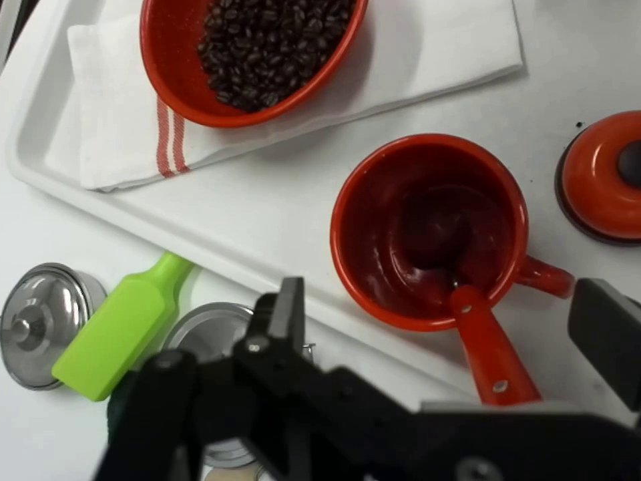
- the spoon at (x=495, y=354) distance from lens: 15.7 centimetres
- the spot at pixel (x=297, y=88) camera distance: 32.3 centimetres
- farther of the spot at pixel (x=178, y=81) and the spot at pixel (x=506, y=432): the spot at pixel (x=178, y=81)
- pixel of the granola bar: not in view
